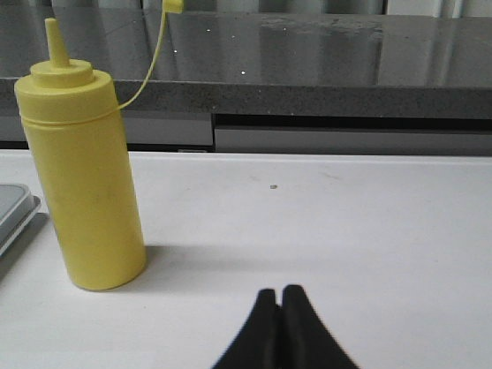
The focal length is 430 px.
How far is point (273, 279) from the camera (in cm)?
36.7
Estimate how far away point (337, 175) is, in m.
0.533
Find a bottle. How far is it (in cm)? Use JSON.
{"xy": [71, 115], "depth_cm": 27.5}
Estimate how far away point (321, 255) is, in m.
0.396
